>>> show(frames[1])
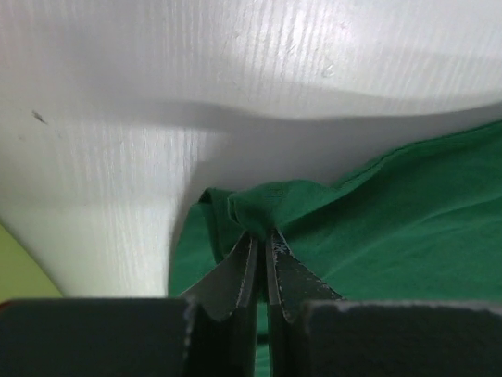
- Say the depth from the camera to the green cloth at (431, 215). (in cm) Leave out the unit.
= 22.0
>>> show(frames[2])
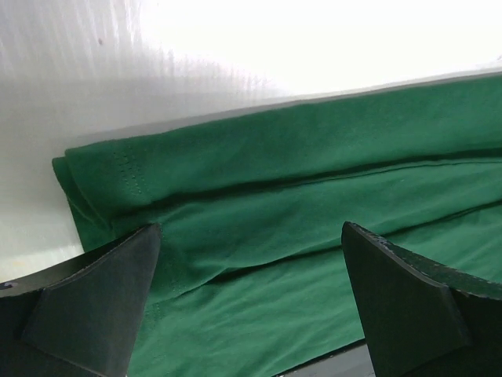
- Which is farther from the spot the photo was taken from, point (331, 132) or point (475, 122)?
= point (475, 122)
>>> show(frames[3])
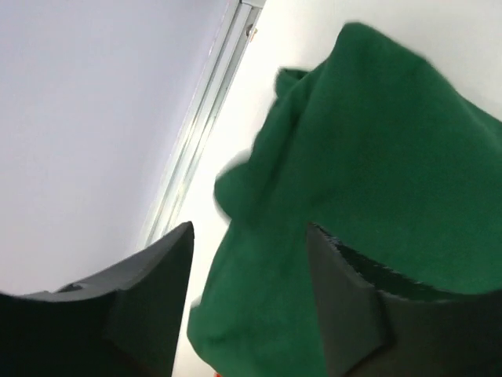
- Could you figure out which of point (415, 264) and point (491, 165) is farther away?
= point (415, 264)
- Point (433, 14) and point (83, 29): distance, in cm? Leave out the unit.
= 25.3
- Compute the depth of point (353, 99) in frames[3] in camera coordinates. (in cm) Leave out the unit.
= 19.0
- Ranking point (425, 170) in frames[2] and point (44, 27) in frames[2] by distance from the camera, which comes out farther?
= point (425, 170) in frames[2]
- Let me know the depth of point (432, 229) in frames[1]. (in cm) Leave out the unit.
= 23.6
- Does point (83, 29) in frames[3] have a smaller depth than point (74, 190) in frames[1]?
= nope
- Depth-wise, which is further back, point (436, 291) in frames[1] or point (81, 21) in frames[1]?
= point (436, 291) in frames[1]
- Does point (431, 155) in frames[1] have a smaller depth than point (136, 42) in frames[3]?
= yep
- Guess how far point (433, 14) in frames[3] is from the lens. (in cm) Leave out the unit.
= 17.5
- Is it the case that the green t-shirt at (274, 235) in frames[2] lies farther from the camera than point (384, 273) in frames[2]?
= yep
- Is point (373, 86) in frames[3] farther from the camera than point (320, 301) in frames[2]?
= nope
